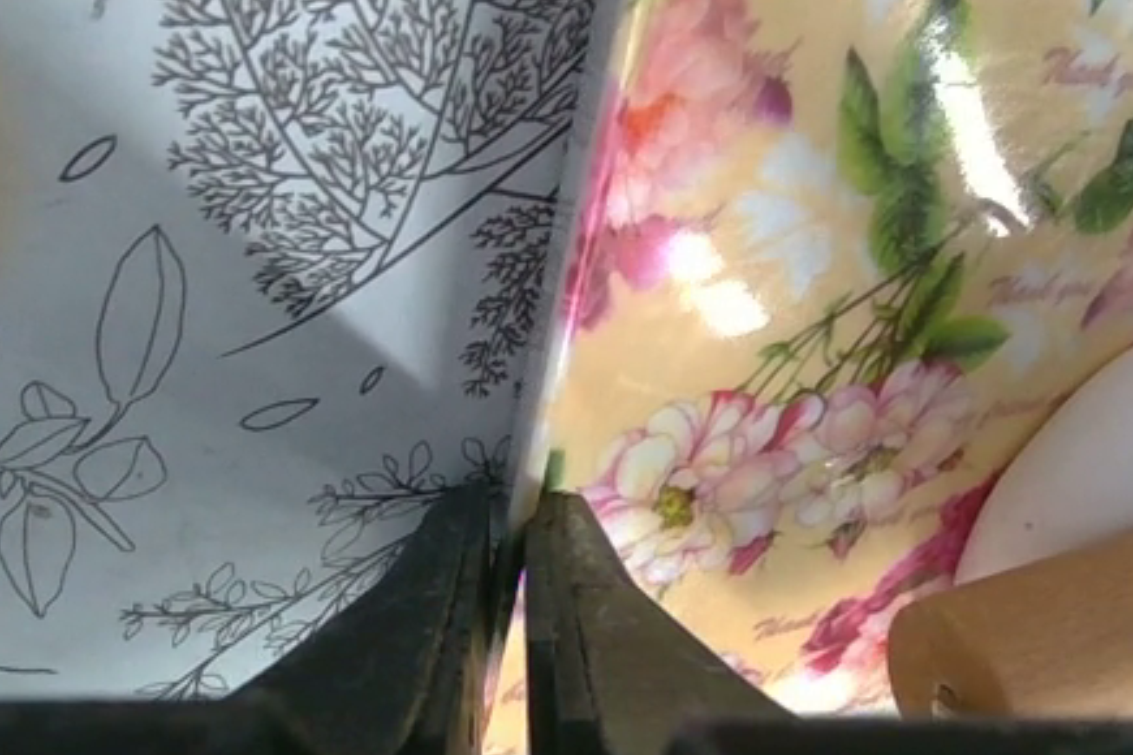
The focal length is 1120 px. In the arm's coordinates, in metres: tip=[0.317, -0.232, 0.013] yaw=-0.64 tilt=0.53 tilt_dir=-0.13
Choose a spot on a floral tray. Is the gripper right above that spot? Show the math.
Floral tray: pixel (1110, 37)
Where the gripper would land: (506, 506)
Error right in the image ≈ 0.092 m
Error up in the image ≈ 0.050 m
Image right, in the arm's axes = (cos(yaw), sin(yaw)) = (cos(-0.64), sin(-0.64)) = (0.802, -0.597)
Image up, in the arm's axes = (-sin(yaw), cos(yaw)) = (0.597, 0.802)
Move = error right * image right + error up * image up = 0.092 * (0.802, -0.597) + 0.050 * (0.597, 0.802) = (0.104, -0.015) m
Target = tip + move = (0.317, -0.232) + (0.104, -0.015) = (0.421, -0.247) m
Length of the move = sqrt(0.104^2 + (-0.015)^2) = 0.105 m
Lined up (within 0.02 m)? 0.105 >= 0.02, so no
